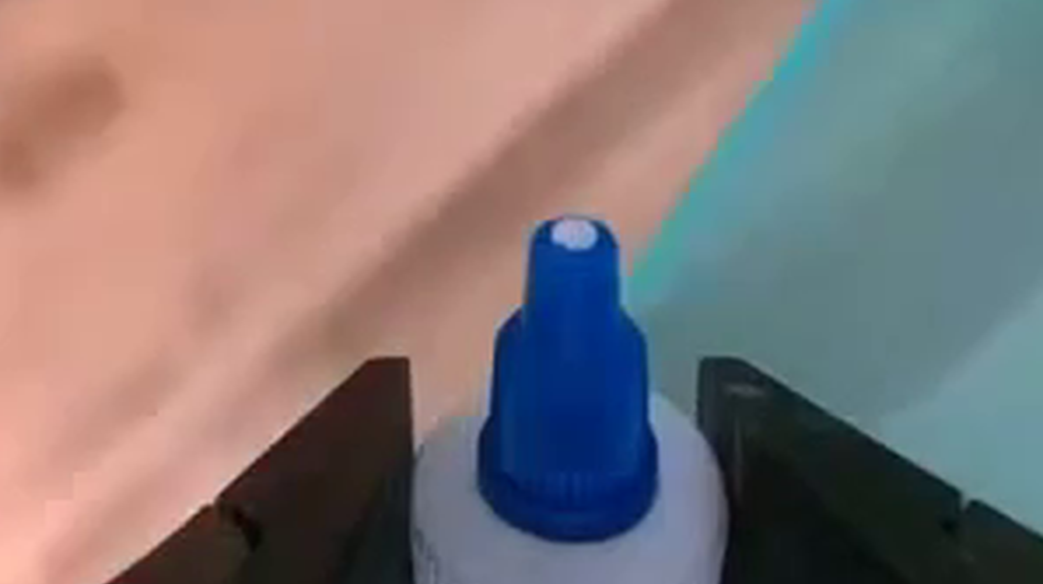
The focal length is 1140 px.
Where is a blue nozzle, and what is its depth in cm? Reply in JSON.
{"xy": [565, 445], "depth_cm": 8.4}
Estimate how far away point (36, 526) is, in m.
0.221
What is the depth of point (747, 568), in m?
0.087
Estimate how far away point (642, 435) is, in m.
0.086
